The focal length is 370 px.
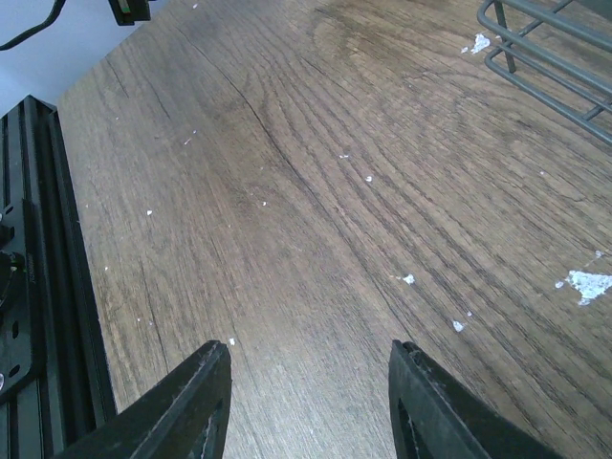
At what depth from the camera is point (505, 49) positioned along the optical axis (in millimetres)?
210

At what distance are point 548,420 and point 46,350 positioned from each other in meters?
0.323

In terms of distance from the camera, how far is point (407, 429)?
82mm

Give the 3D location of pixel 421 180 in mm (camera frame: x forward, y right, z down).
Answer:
(217, 68, -29)

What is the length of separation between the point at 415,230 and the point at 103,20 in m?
0.501

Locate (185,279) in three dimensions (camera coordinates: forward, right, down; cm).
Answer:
(25.8, -8.2, 3.5)

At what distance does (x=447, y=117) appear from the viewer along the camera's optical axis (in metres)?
0.227

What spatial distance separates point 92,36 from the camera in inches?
19.12

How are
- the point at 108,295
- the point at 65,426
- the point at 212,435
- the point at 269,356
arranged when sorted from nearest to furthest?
the point at 212,435, the point at 269,356, the point at 65,426, the point at 108,295

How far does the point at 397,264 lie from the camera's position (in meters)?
0.202

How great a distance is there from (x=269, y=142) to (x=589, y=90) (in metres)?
0.197

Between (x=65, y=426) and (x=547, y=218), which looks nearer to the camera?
(x=547, y=218)

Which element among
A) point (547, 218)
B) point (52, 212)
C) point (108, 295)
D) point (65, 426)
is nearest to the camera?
point (547, 218)

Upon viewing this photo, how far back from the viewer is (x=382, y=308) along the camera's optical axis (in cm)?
19.6

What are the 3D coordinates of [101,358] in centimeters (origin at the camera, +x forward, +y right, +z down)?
(26.2, -14.4, 9.1)

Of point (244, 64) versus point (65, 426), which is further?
point (244, 64)

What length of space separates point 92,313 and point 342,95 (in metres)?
0.251

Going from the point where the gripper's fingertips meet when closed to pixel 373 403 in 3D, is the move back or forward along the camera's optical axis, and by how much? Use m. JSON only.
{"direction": "forward", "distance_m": 0.084}

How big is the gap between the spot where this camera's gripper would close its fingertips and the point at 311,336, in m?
0.113

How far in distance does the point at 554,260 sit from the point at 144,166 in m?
0.310

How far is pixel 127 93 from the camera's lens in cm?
39.5

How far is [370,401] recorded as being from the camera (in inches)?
7.08

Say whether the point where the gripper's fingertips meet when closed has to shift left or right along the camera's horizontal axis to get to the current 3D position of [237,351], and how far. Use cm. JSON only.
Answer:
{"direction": "left", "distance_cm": 4.1}

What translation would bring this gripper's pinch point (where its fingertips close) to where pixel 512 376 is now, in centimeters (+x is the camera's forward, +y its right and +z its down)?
(6.6, 8.9, 3.0)

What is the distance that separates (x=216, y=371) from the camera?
0.086 m

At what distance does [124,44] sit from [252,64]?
0.732ft

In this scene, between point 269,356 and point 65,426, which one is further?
point 65,426
